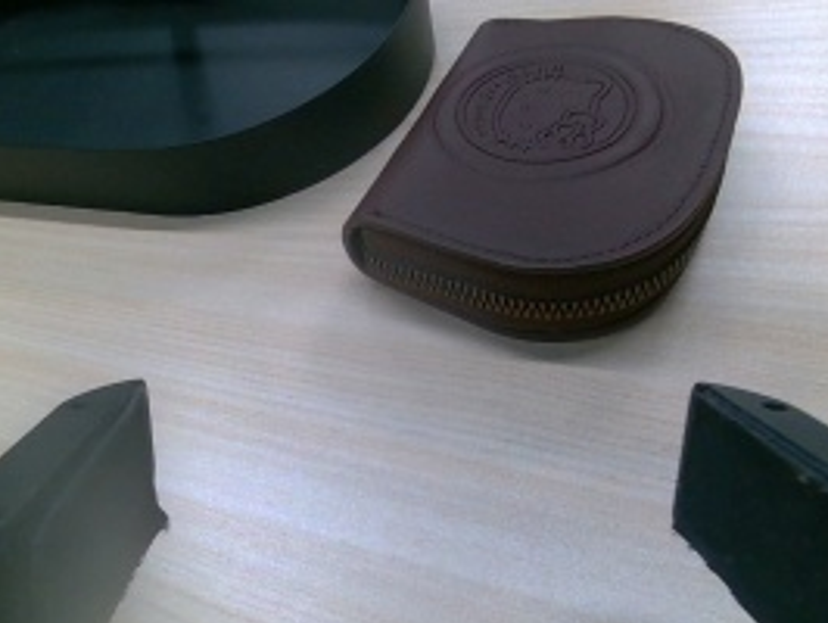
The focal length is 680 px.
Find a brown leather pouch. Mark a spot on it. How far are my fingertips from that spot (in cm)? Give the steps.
Where the fingertips would meet: at (407, 412), depth ≈ 11.2 cm
Brown leather pouch: at (536, 210), depth ≈ 16.5 cm
Ahead = object depth - fingertip depth = 16.5 - 11.2 = 5.3 cm
Right of the fingertips ≈ 3.6 cm
Down from the fingertips ≈ -4.6 cm
Total distance = sqrt(ahead^2 + right^2 + down^2) = sqrt(5.3^2 + 3.6^2 + (-4.6)^2) = 7.9 cm
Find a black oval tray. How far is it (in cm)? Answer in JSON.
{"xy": [172, 107], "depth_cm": 27.7}
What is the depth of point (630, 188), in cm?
16.3
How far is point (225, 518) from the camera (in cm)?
16.9
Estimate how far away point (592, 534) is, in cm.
14.7
